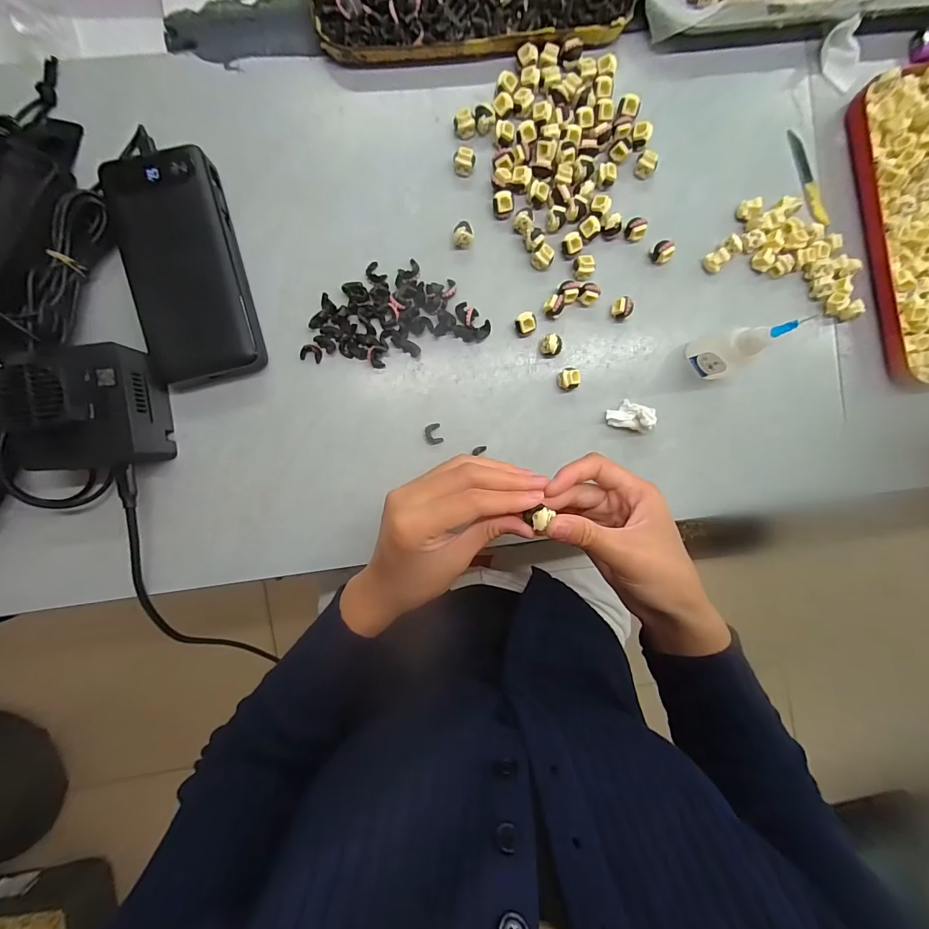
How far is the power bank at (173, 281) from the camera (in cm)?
29.6
